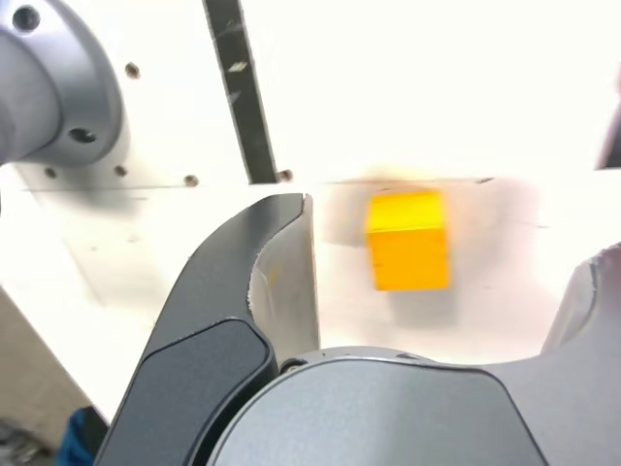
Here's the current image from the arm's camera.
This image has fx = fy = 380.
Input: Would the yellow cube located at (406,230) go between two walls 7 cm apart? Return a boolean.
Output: True
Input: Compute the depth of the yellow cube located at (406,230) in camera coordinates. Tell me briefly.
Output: It's roughly 19 cm from the lens.
